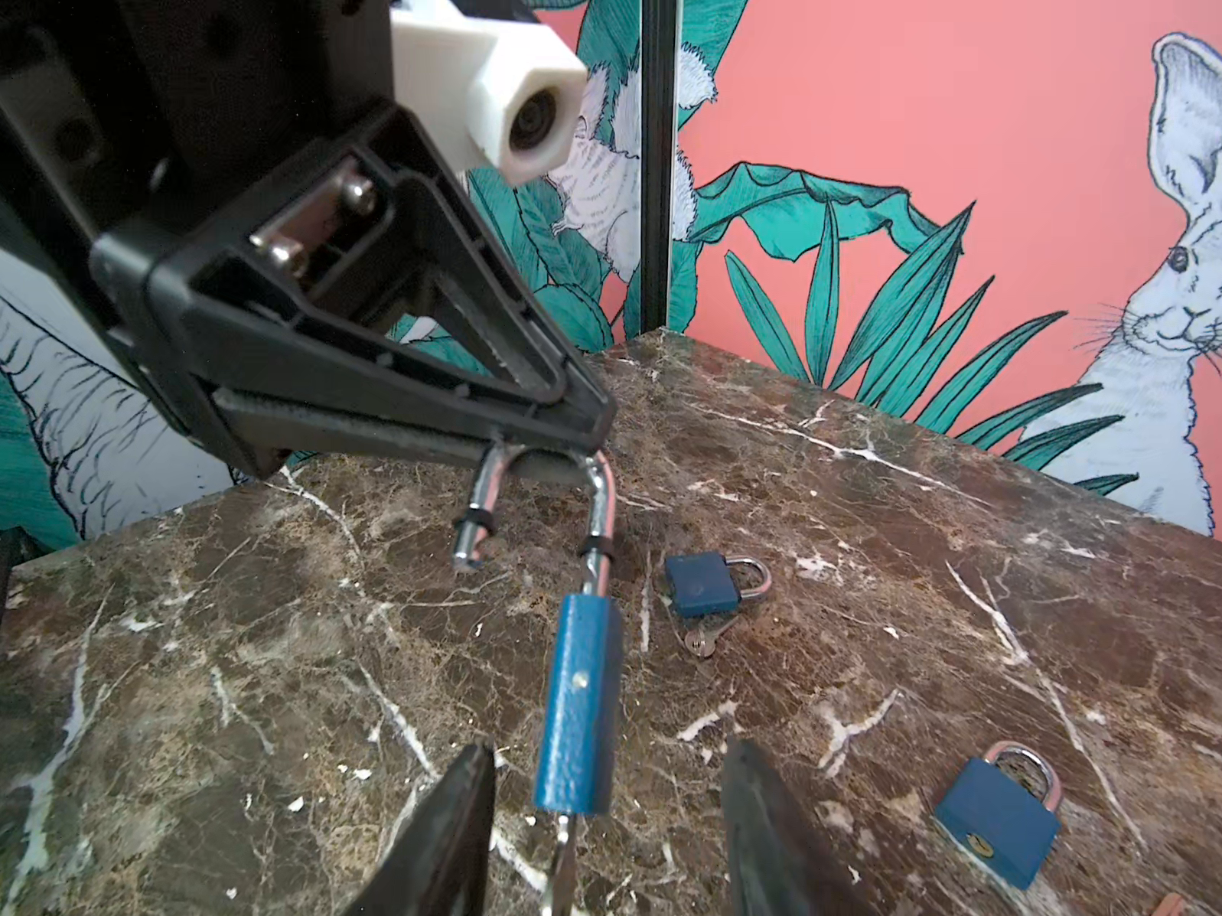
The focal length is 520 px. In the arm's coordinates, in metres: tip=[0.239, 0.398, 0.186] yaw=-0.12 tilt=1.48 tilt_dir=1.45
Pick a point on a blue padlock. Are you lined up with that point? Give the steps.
Blue padlock: at (581, 706)
Where the gripper would land if lowered straight down: (599, 768)
Gap right in the image: about -0.002 m
Gap up in the image: about 0.004 m
Image right, in the arm's axes = (cos(yaw), sin(yaw)) = (cos(-0.12), sin(-0.12)) = (0.993, -0.120)
Image up, in the arm's axes = (-sin(yaw), cos(yaw)) = (0.120, 0.993)
Move = gap right * image right + gap up * image up = -0.002 * (0.993, -0.120) + 0.004 * (0.120, 0.993) = (-0.002, 0.004) m
Goal = tip + move = (0.239, 0.398) + (-0.002, 0.004) = (0.237, 0.402) m
Length of the move = sqrt((-0.002)^2 + 0.004^2) = 0.004 m
Lined up (within 0.02 m)? 0.004 < 0.02, so yes
